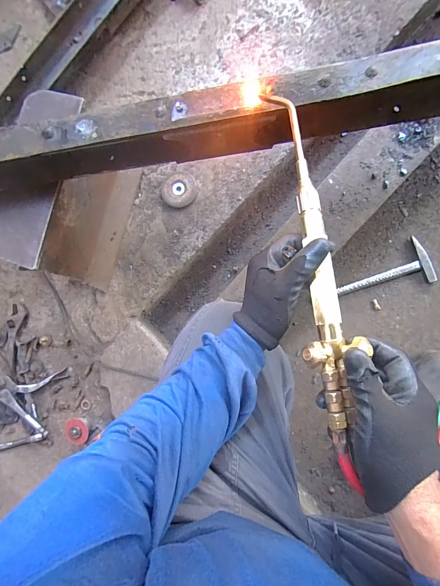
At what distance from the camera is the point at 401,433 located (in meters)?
0.27

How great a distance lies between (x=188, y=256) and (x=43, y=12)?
851 millimetres

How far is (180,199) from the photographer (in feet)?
2.45

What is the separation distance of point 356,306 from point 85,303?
72.1 cm

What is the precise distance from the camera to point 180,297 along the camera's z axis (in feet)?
2.81

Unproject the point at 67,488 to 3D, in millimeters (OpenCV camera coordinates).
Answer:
(-131, 168, 255)

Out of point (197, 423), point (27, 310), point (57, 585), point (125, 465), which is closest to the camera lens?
point (57, 585)

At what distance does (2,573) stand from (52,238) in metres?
0.57

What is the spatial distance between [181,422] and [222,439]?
0.212 feet

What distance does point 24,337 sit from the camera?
0.82 meters

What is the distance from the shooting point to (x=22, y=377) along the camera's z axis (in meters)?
0.83

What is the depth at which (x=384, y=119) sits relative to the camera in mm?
482

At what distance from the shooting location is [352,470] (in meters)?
0.30

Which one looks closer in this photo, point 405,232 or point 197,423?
point 197,423

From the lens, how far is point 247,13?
0.74 m

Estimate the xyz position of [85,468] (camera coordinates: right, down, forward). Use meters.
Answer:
(-0.123, 0.161, 0.273)

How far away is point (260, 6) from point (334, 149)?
38.6cm

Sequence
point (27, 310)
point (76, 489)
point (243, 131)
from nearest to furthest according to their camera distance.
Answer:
1. point (76, 489)
2. point (243, 131)
3. point (27, 310)

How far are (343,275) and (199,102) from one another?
1.855ft

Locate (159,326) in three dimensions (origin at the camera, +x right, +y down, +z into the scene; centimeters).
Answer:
(-17.9, 9.8, 87.4)

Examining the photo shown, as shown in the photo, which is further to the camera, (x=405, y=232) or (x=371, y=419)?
(x=405, y=232)

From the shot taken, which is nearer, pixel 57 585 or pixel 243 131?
pixel 57 585

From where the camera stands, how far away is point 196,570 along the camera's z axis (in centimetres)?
24.4
